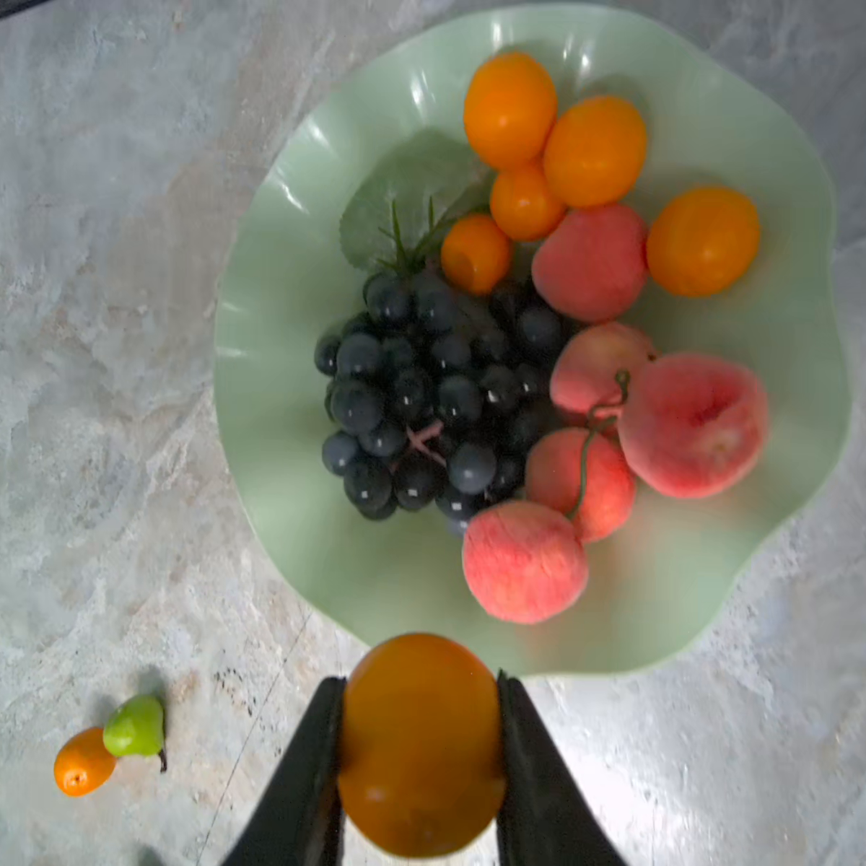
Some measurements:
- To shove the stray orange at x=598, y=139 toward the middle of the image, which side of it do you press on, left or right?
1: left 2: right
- 2
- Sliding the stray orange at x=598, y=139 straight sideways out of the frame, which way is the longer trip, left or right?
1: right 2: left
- 2
